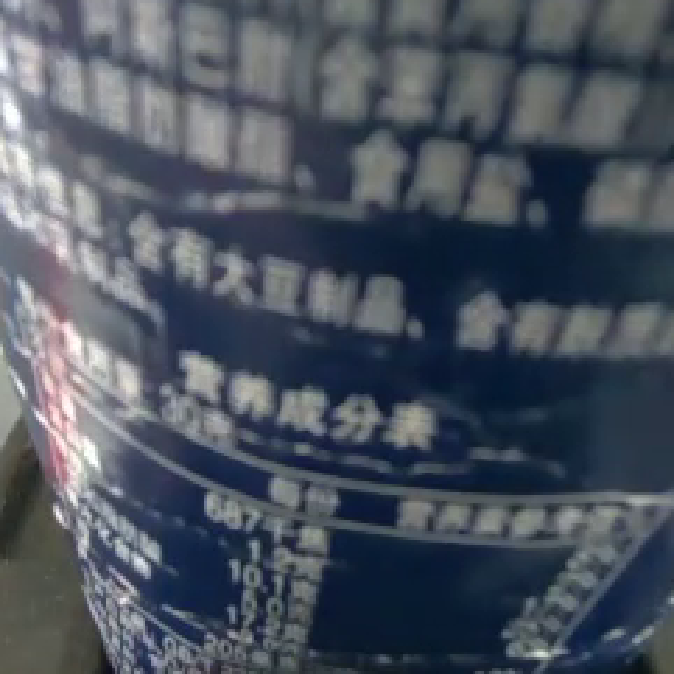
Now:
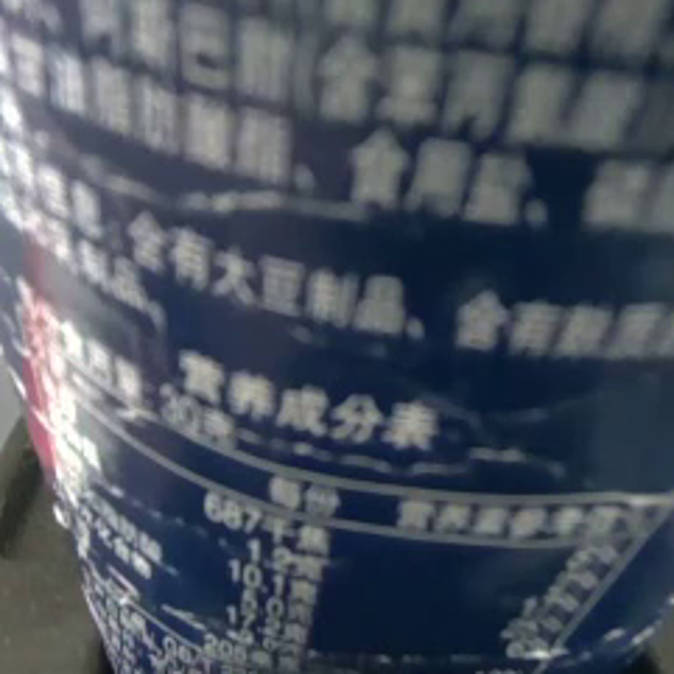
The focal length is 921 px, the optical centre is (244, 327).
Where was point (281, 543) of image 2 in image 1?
on the gripper
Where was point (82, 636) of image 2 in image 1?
moved
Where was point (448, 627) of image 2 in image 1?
on the gripper
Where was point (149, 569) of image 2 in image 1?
on the gripper
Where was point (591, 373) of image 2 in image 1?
on the gripper
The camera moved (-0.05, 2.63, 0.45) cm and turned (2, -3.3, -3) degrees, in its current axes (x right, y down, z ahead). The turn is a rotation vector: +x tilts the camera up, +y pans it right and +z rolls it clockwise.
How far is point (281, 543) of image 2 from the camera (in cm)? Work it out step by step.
Match in image 1: it moves with the camera, so can't triangulate
Depth by eye ≈ 5.5 cm
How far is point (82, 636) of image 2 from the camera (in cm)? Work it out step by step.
Match in image 1: it moved, so can't triangulate
Depth by eye ≈ 8.0 cm
